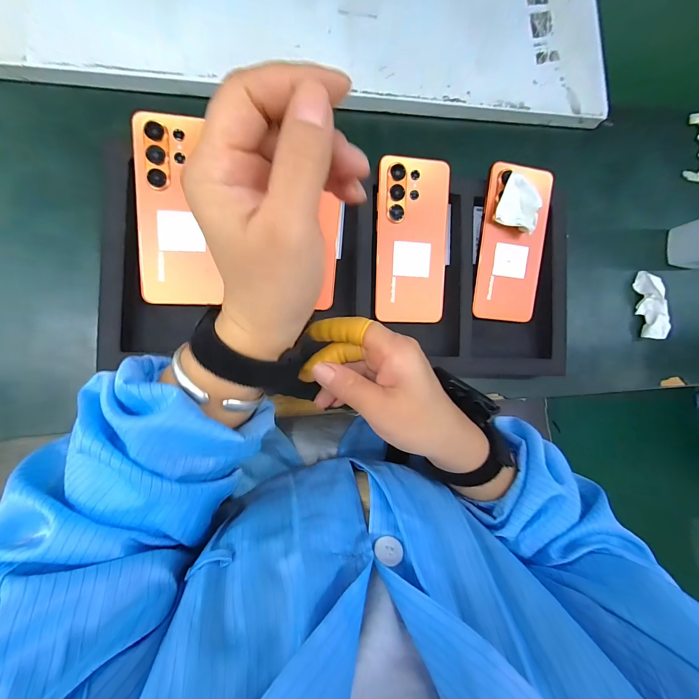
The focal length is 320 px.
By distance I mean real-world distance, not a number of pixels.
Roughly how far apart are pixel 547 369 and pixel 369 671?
1.094ft

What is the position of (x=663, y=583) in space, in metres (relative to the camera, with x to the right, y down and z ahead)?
(0.218, 0.163, 0.221)

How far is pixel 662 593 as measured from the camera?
213 mm

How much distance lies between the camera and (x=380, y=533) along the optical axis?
0.226m

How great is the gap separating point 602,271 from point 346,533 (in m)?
0.474

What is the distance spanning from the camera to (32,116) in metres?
0.309

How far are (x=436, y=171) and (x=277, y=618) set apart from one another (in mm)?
389

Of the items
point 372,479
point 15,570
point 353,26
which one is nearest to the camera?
point 15,570

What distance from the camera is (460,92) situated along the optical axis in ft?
1.206

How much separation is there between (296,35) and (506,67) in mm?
246

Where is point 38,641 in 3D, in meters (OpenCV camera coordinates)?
(-0.141, 0.132, 0.144)

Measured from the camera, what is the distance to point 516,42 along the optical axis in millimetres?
384

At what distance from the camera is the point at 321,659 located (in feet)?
0.465

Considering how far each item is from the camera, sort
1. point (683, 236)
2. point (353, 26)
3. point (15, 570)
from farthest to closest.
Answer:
point (683, 236) → point (353, 26) → point (15, 570)

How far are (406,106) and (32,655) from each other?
50.9 cm

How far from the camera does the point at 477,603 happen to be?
0.612 ft

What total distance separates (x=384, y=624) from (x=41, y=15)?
575 millimetres

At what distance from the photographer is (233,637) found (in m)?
0.151

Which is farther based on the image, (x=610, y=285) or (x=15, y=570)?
(x=610, y=285)

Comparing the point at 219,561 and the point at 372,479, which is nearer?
the point at 219,561

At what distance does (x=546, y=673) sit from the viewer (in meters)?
0.165

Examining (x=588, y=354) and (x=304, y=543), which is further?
(x=588, y=354)

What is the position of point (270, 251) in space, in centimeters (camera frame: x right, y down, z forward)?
(-3.4, -4.3, 13.8)
